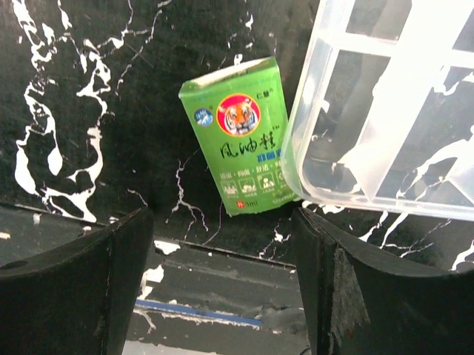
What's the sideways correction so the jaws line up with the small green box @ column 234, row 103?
Around 7 mm right.

